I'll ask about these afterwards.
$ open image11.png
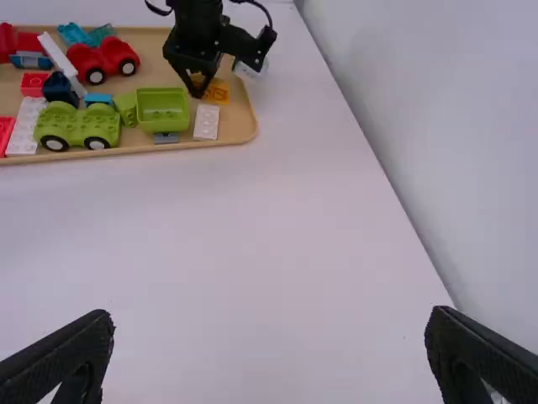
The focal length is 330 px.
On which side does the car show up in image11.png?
left
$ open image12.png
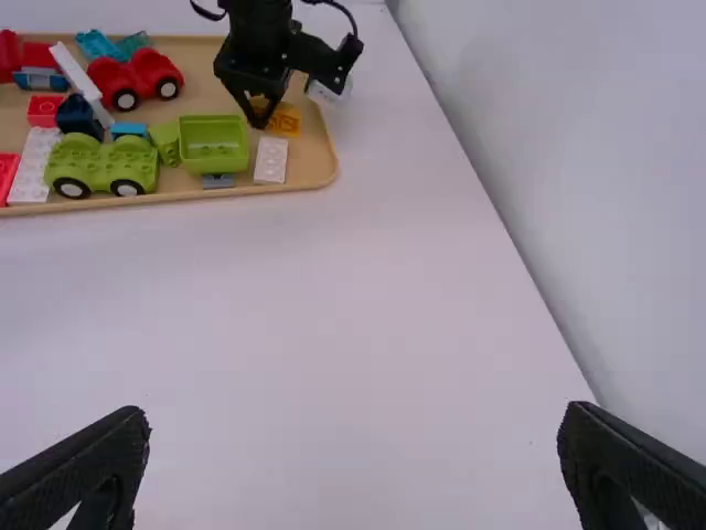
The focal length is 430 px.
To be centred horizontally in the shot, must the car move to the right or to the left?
right
